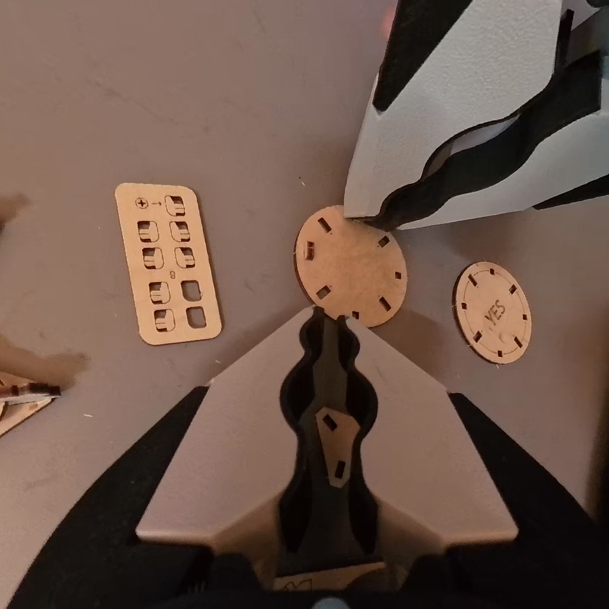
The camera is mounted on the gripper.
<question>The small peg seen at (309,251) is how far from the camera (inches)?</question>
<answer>6.2 inches.</answer>
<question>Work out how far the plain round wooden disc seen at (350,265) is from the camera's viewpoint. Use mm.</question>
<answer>164 millimetres.</answer>
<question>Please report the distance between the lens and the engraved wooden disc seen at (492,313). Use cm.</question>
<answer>18.9 centimetres.</answer>
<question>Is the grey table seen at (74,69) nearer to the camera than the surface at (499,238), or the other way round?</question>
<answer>The grey table seen at (74,69).</answer>
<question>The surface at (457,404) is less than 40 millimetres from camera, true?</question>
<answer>Nope.</answer>
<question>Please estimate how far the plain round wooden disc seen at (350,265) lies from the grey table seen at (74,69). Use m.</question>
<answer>0.112 metres.</answer>
